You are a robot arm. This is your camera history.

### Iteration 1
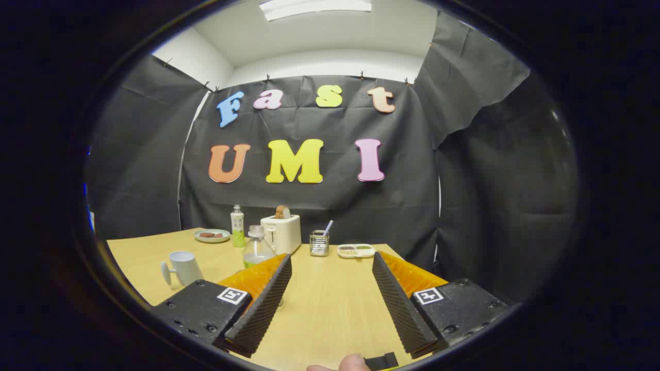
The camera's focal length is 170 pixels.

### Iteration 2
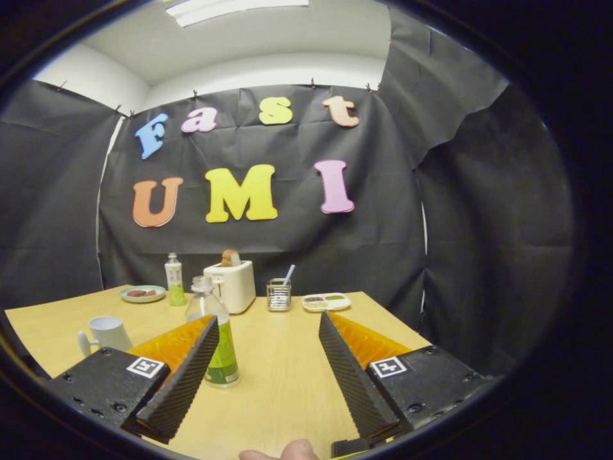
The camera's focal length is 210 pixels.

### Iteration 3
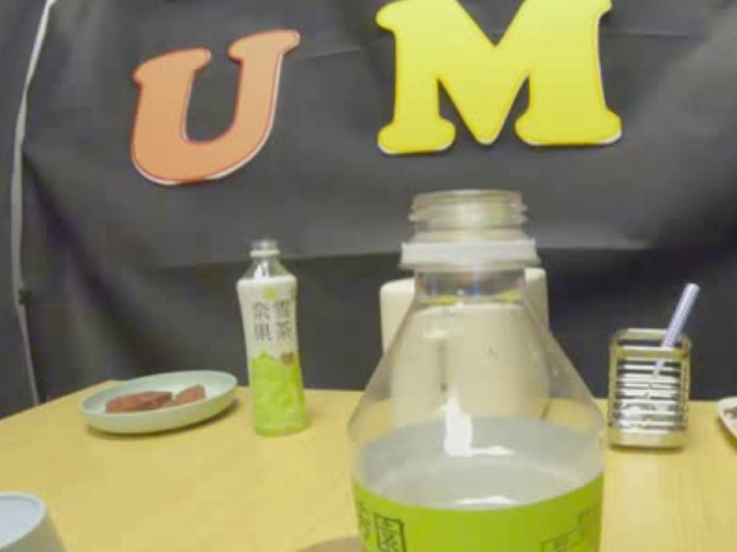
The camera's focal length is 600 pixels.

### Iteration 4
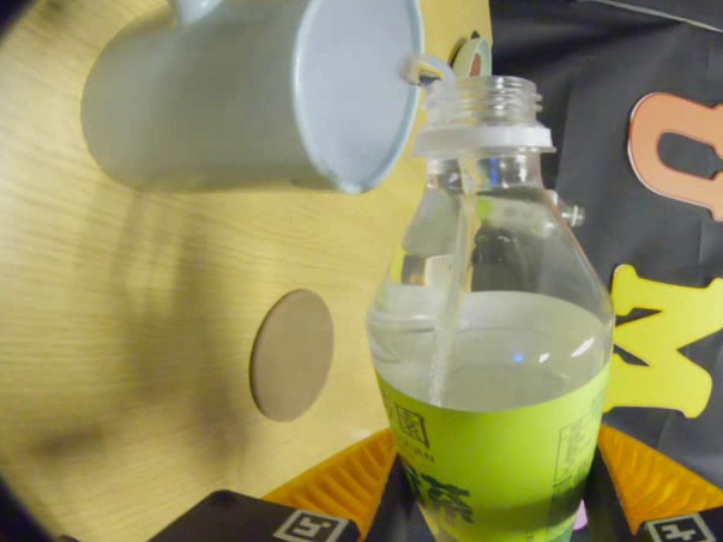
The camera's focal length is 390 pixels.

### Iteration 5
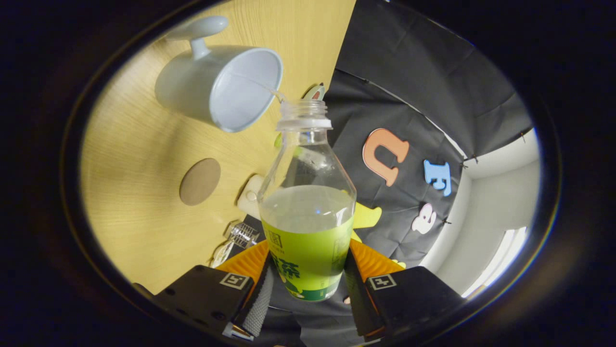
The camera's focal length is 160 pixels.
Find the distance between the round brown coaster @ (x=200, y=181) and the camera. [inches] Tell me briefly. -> Roughly 10.8 in.
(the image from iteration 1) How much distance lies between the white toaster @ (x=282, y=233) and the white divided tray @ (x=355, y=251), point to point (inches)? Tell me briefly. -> Roughly 11.7 in in a straight line.
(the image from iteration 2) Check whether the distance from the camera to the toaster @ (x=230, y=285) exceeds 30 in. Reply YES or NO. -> NO
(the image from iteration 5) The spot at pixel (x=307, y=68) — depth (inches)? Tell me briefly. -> Around 15.8 in.
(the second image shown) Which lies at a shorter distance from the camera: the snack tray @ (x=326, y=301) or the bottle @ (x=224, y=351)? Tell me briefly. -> The bottle is closest.
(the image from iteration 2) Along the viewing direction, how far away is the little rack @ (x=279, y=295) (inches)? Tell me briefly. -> 24.6 in.
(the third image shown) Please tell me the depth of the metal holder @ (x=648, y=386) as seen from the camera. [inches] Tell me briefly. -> Depth: 18.9 in.
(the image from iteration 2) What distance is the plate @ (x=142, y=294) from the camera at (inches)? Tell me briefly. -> Close to 22.8 in.
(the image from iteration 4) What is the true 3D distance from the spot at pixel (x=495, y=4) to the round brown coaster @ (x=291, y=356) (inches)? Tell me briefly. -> I'd say 37.8 in.
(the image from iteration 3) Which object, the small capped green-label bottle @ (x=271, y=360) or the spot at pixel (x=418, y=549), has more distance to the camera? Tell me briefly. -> The small capped green-label bottle @ (x=271, y=360) lies farther out.
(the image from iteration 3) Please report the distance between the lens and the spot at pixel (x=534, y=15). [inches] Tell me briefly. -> It's roughly 31.3 in from the lens.
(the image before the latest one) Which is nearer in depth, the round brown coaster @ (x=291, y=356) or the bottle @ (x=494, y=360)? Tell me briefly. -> The bottle is in front.
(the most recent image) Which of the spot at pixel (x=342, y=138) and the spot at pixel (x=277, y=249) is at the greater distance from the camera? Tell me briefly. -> Farther: the spot at pixel (x=342, y=138)
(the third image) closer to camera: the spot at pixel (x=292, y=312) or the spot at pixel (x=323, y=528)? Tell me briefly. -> It's the spot at pixel (x=323, y=528).
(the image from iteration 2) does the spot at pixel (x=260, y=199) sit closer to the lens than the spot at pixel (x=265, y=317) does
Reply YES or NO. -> NO
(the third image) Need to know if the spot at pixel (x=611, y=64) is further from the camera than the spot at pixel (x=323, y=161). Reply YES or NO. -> NO
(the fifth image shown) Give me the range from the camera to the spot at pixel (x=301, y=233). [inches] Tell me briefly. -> Around 3.2 in.
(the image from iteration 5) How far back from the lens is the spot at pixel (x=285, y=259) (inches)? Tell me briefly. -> 3.7 in or so.
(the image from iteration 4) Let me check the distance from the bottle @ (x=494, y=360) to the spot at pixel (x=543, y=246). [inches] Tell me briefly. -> 1.3 in
